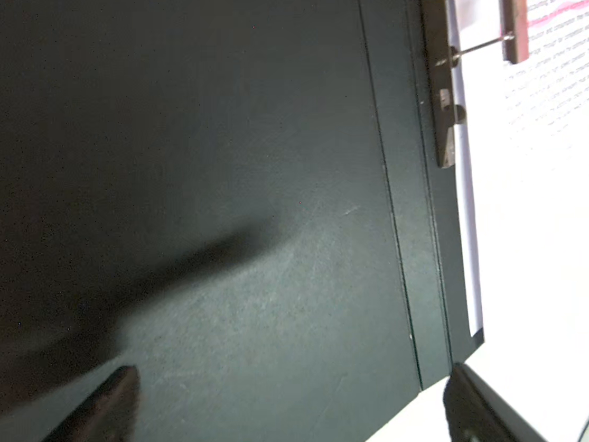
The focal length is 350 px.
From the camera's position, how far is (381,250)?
0.15 metres

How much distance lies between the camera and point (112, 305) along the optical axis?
0.10 metres

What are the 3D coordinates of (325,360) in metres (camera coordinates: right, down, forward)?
(0.012, 0.052, 0.149)

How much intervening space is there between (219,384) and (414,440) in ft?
0.41

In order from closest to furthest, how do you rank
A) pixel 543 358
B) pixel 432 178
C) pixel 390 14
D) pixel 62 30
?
1. pixel 62 30
2. pixel 390 14
3. pixel 432 178
4. pixel 543 358

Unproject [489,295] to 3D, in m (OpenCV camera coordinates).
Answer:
(0.106, 0.037, 0.200)

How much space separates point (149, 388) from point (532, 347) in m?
0.24

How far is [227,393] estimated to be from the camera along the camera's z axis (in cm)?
12.9

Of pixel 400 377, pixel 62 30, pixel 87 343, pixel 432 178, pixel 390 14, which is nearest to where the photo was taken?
pixel 62 30

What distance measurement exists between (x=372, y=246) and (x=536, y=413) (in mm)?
221

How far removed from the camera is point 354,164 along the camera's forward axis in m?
0.13

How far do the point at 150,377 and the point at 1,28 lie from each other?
9.6 cm

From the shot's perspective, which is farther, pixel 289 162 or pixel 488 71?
pixel 488 71

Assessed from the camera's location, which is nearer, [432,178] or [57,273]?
[57,273]

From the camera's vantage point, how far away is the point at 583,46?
0.646 feet

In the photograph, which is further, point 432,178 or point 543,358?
point 543,358

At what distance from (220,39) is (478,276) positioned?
0.551 ft

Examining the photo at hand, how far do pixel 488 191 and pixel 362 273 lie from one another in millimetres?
83

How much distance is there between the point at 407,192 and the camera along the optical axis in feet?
0.49

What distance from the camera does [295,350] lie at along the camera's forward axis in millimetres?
140

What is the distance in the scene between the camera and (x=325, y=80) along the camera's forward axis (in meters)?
0.12

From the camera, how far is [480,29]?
0.15 m

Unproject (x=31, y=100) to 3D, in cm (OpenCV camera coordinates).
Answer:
(-6.2, -2.7, 8.0)
